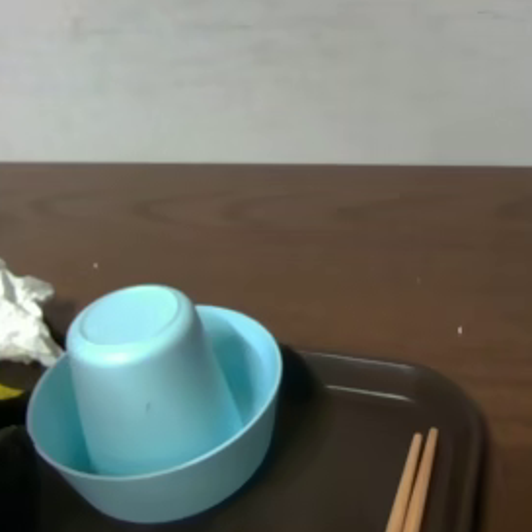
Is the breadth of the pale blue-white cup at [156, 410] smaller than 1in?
No
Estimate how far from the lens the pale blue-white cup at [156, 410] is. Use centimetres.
26.7cm or so.
